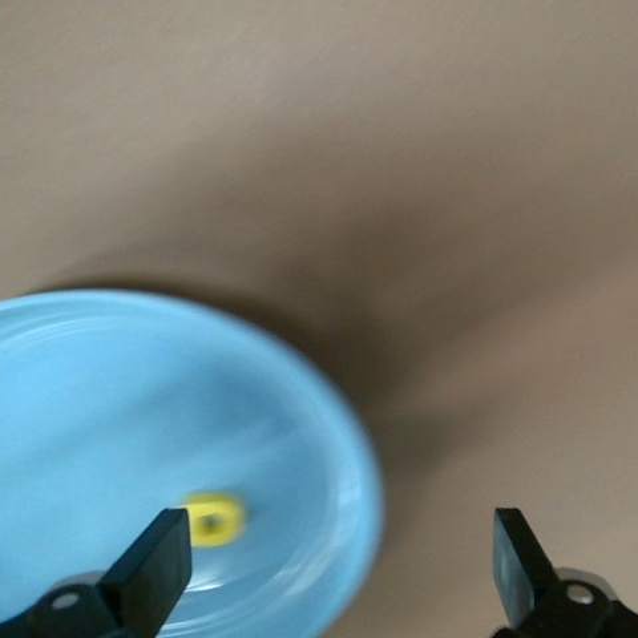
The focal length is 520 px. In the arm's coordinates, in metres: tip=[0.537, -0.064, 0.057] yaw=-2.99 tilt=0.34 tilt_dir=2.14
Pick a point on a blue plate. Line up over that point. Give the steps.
Blue plate: at (67, 399)
Going straight down, the gripper lands at: (334, 439)
Gap right in the image ~ -0.101 m
Gap up in the image ~ 0.020 m
Image right, in the arm's axes = (cos(yaw), sin(yaw)) = (cos(-2.99), sin(-2.99)) = (-0.989, -0.151)
Image up, in the arm's axes = (-sin(yaw), cos(yaw)) = (0.151, -0.989)
Move = gap right * image right + gap up * image up = -0.101 * (-0.989, -0.151) + 0.020 * (0.151, -0.989) = (0.103, -0.005) m
Goal = tip + move = (0.537, -0.064) + (0.103, -0.005) = (0.640, -0.069) m
Length of the move = sqrt(0.103**2 + (-0.005)**2) = 0.103 m
Lined up already (within 0.02 m)? 0.103 >= 0.02, so no
